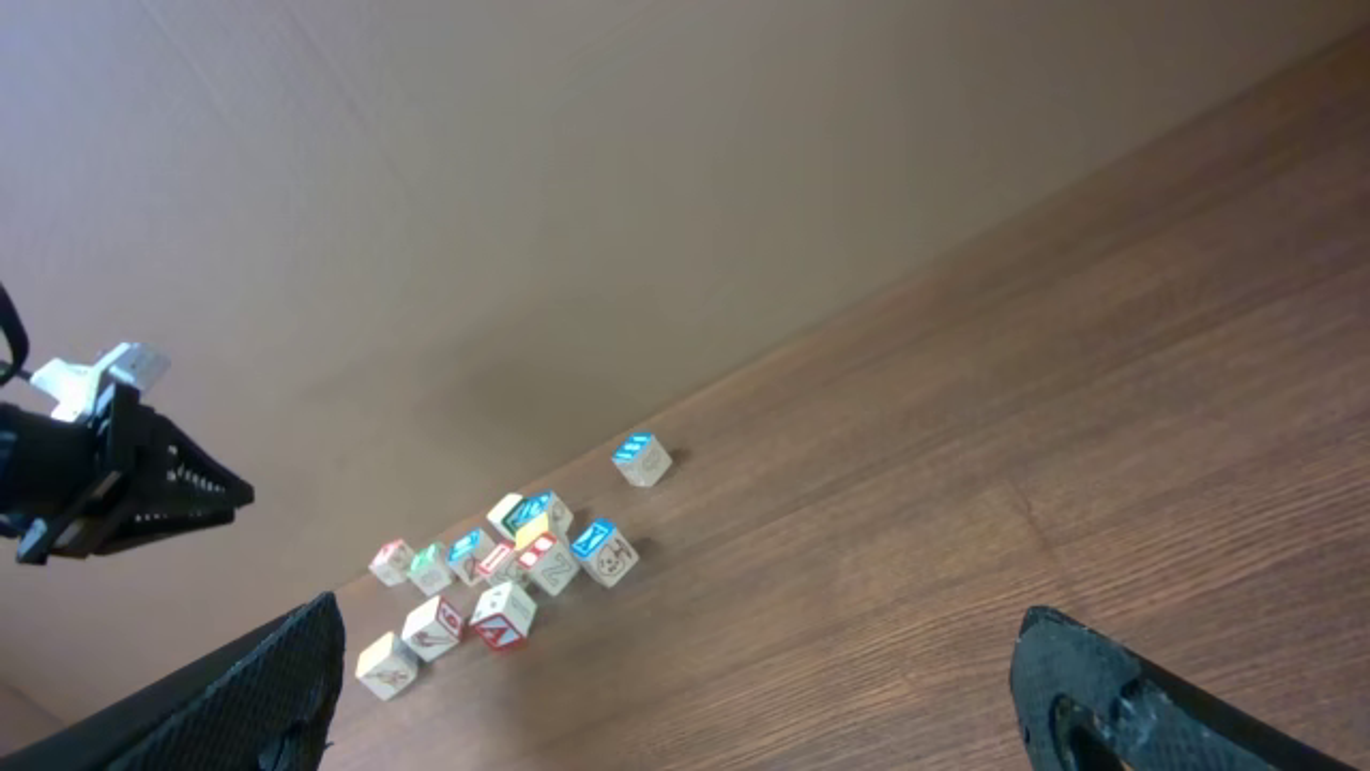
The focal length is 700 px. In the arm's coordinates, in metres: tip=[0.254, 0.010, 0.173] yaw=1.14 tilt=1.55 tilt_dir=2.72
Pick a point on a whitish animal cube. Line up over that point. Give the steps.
Whitish animal cube: at (602, 547)
Spot straight below the gripper: below the image
Gap right in the image ≈ -0.161 m
Gap up in the image ≈ 0.297 m
Image right, in the arm's axes = (cos(yaw), sin(yaw)) = (cos(1.14), sin(1.14)) = (0.418, 0.909)
Image up, in the arm's axes = (-sin(yaw), cos(yaw)) = (-0.909, 0.418)
Move = gap right * image right + gap up * image up = -0.161 * (0.418, 0.909) + 0.297 * (-0.909, 0.418) = (-0.337, -0.022) m
Target = tip + move = (0.254, 0.010) + (-0.337, -0.022) = (-0.083, -0.012) m
Length of the move = sqrt((-0.337)^2 + (-0.022)^2) = 0.338 m
Lined up already (within 0.02 m)? 0.338 >= 0.02, so no
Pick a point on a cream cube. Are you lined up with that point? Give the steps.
Cream cube: at (501, 620)
Spot straight below the gripper: below the image
Gap right in the image ≈ -0.244 m
Gap up in the image ≈ 0.280 m
Image right, in the arm's axes = (cos(yaw), sin(yaw)) = (cos(1.14), sin(1.14)) = (0.418, 0.909)
Image up, in the arm's axes = (-sin(yaw), cos(yaw)) = (-0.909, 0.418)
Move = gap right * image right + gap up * image up = -0.244 * (0.418, 0.909) + 0.280 * (-0.909, 0.418) = (-0.357, -0.105) m
Target = tip + move = (0.254, 0.010) + (-0.357, -0.105) = (-0.103, -0.095) m
Length of the move = sqrt((-0.357)^2 + (-0.105)^2) = 0.372 m
Lined up (within 0.02 m)? 0.372 >= 0.02, so no
